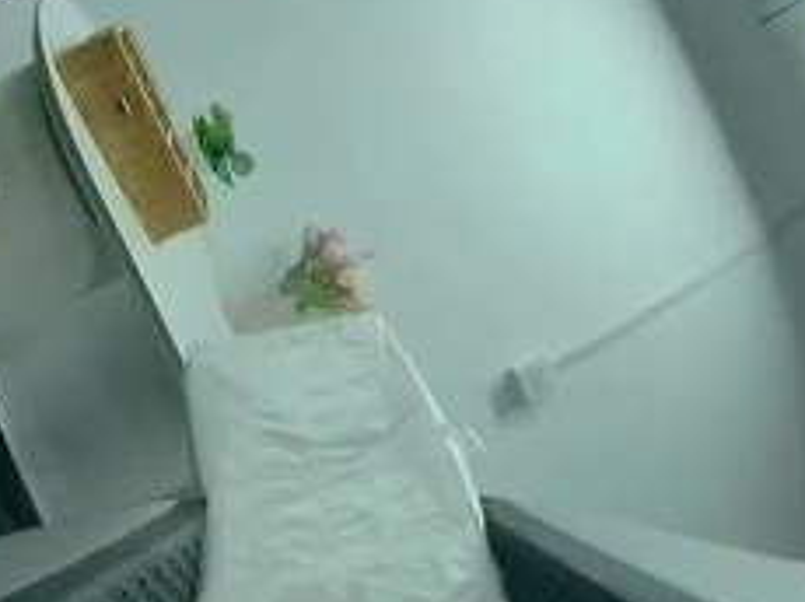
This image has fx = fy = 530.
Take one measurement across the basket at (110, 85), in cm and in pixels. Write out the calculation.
Actual span ≈ 30.1 cm
Opposite edges: (89, 40), (183, 228)
Apparent span = √((183 - 89)² + (228 - 40)²) = 210 px
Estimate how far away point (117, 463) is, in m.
1.18
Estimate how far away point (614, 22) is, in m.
1.36
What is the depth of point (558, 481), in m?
1.25
